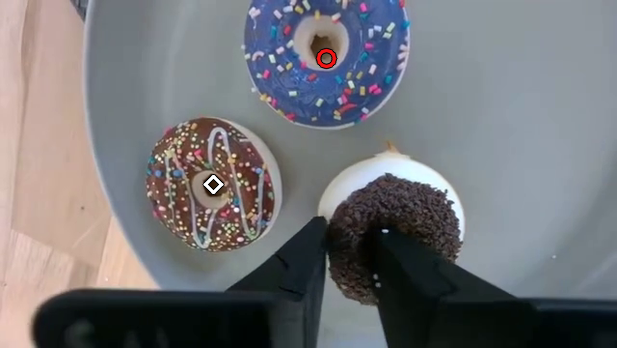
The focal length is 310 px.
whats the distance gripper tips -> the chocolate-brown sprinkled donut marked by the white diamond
4.7cm
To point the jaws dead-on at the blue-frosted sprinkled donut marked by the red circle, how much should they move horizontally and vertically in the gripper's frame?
0.6cm left, 5.7cm up
